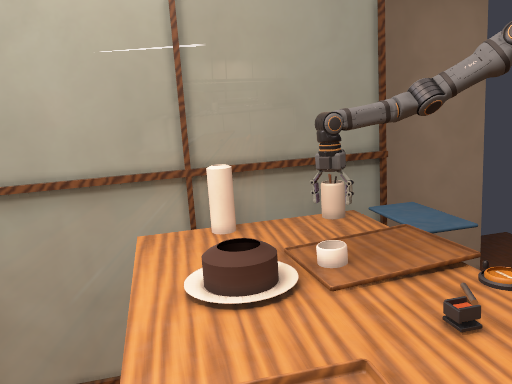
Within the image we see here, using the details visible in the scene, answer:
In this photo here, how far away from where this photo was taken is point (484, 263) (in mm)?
1206

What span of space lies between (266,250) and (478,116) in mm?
2309

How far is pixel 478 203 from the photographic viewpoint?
3.003 meters

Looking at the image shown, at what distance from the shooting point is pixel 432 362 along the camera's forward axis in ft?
2.698

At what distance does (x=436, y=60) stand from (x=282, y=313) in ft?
7.503

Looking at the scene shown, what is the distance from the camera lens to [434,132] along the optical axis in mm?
2835

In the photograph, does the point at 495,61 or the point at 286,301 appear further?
the point at 495,61

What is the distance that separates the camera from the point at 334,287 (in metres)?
1.152

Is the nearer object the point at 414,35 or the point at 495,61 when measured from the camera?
the point at 495,61

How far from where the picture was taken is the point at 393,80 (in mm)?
2711

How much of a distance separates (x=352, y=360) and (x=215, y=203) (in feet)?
3.360

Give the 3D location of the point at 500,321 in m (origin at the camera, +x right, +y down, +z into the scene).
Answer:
(0.525, 0.278, 0.951)

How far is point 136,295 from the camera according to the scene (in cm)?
121.6

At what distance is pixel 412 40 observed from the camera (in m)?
2.694

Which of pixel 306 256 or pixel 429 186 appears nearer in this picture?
pixel 306 256

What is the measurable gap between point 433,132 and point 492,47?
64.20 inches

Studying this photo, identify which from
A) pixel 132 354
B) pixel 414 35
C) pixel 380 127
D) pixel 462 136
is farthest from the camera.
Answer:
pixel 462 136

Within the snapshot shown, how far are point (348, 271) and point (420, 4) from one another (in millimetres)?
2081

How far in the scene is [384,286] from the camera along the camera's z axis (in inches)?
45.93

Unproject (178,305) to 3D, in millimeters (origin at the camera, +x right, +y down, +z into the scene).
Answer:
(-199, 291, 1136)

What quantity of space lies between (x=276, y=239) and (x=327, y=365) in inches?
33.89

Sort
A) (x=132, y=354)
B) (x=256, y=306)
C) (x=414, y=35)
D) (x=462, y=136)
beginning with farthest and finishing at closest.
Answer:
(x=462, y=136) → (x=414, y=35) → (x=256, y=306) → (x=132, y=354)

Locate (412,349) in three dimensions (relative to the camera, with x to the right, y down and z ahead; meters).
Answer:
(0.307, 0.309, 0.869)
